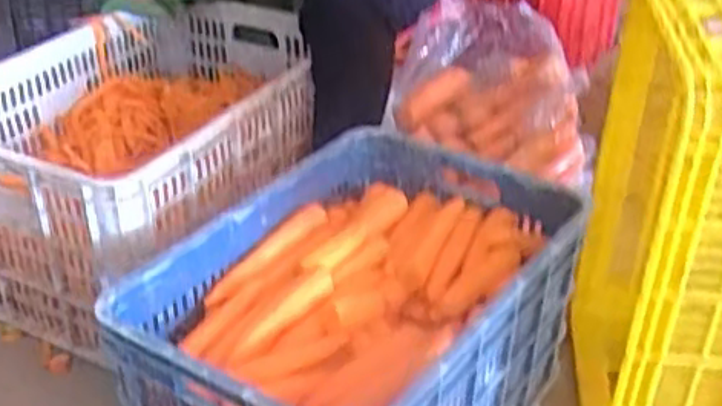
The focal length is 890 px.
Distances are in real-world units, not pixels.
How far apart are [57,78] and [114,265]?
49.6 centimetres

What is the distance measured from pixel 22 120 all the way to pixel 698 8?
1.013 meters

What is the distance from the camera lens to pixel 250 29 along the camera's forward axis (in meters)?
1.615

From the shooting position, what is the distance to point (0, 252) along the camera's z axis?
124.9 cm

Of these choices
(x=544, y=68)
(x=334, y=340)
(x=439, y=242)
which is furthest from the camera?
(x=544, y=68)

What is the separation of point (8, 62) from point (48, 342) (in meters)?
0.443

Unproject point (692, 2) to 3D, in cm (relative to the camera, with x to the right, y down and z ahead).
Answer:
(36.3, -22.0, 100.7)

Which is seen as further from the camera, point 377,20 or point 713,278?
point 377,20

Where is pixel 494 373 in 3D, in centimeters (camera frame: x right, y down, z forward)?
(15.2, 19.6, 102.0)

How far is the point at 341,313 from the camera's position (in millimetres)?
1034

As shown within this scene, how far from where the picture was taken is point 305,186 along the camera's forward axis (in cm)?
121.7

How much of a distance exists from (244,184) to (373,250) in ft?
0.960

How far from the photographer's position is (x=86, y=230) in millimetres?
1131

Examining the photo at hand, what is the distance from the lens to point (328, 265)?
1075 millimetres

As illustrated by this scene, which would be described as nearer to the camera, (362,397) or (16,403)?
(362,397)

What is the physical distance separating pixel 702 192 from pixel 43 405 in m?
0.921

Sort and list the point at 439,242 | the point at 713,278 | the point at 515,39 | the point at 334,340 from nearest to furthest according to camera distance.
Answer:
the point at 713,278 → the point at 334,340 → the point at 439,242 → the point at 515,39

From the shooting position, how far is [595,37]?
7.403 ft

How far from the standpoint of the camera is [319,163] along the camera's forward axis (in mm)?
1234

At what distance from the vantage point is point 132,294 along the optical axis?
0.967m

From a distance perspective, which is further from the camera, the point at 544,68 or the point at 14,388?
the point at 544,68

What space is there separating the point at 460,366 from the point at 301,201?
0.403 metres

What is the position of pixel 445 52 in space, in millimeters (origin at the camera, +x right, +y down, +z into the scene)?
(142, -255, 1537)
